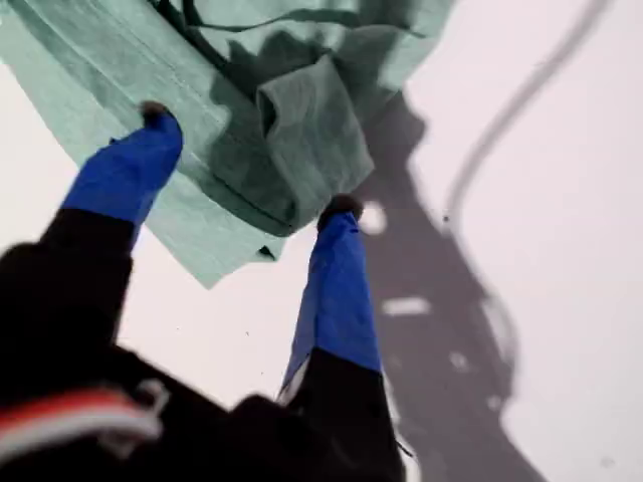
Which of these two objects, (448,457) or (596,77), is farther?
(448,457)

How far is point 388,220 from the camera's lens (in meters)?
0.23

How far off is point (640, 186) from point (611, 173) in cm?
1.1

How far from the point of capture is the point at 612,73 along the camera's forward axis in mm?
172

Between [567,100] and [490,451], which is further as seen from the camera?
[490,451]

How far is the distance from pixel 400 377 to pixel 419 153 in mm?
126

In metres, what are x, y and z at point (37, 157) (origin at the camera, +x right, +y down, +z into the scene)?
(-0.175, -0.053, 0.310)

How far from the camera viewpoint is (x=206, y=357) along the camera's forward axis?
12.88 inches

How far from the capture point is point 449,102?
19.8 cm

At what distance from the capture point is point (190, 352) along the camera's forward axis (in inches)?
13.05

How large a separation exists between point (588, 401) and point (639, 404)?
0.02 m

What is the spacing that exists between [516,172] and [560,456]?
0.502 feet

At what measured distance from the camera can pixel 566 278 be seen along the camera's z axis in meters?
0.21

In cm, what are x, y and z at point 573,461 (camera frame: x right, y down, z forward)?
(12.8, 11.1, 25.0)

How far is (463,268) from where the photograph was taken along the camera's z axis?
0.23 metres

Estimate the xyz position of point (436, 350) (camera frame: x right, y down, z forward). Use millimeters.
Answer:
(61, 56, 252)

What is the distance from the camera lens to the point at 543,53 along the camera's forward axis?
6.99 inches

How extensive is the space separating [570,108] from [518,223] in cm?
4.9

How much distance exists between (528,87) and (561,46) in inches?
0.65

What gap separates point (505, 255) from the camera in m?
0.22

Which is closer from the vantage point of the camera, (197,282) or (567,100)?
(567,100)
